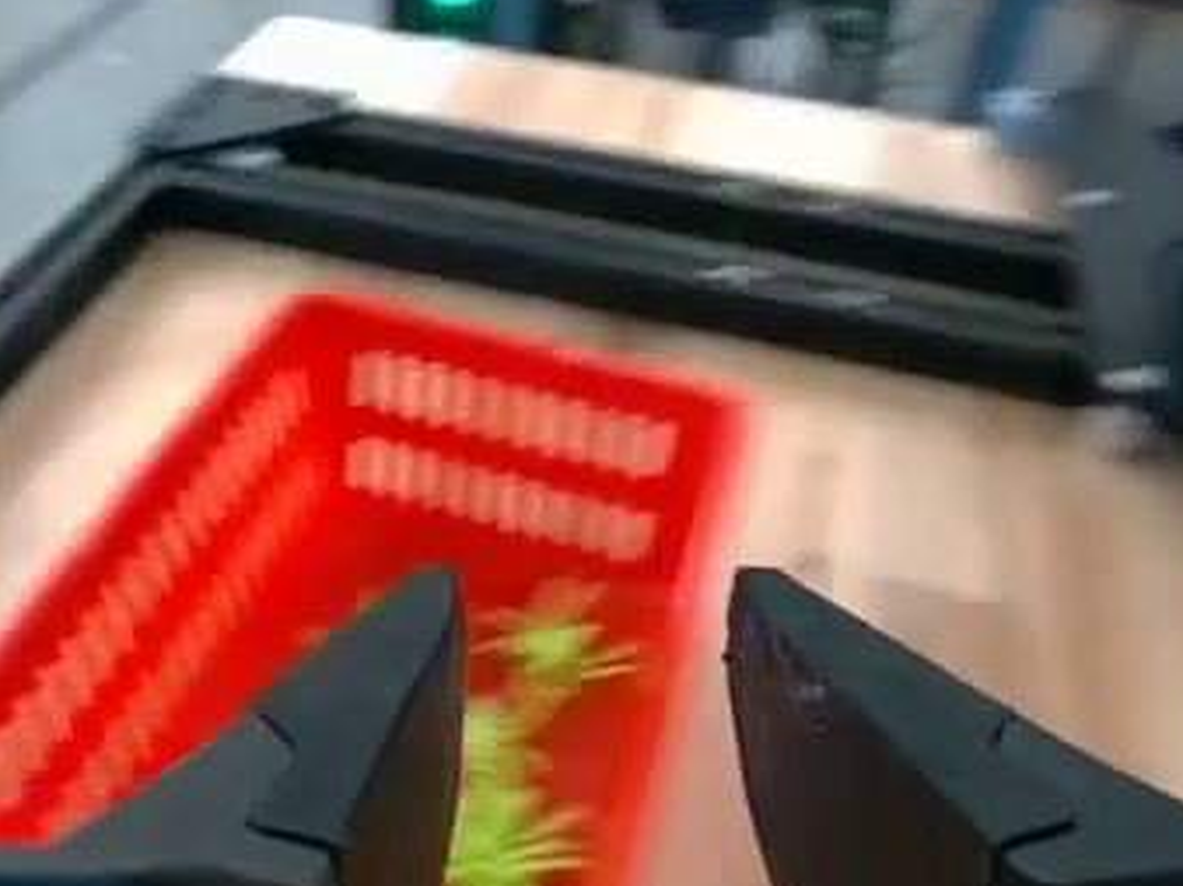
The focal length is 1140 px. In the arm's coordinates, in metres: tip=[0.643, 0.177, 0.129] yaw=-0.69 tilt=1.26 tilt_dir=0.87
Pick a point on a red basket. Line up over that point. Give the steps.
Red basket: at (183, 597)
Spot straight below the gripper: below the image
Offset right in the image ≈ -0.076 m
Offset up in the image ≈ 0.094 m
Image right, in the arm's axes = (cos(yaw), sin(yaw)) = (cos(-0.69), sin(-0.69)) = (0.771, -0.637)
Image up, in the arm's axes = (-sin(yaw), cos(yaw)) = (0.637, 0.771)
Move = offset right × image right + offset up × image up = -0.076 × (0.771, -0.637) + 0.094 × (0.637, 0.771) = (0.001, 0.121) m
New position = tip + move = (0.643, 0.177) + (0.001, 0.121) = (0.644, 0.298) m
Length of the move = √(0.001² + 0.121²) = 0.121 m
Lined up before moving (within 0.02 m)? 0.121 ≥ 0.02, so no
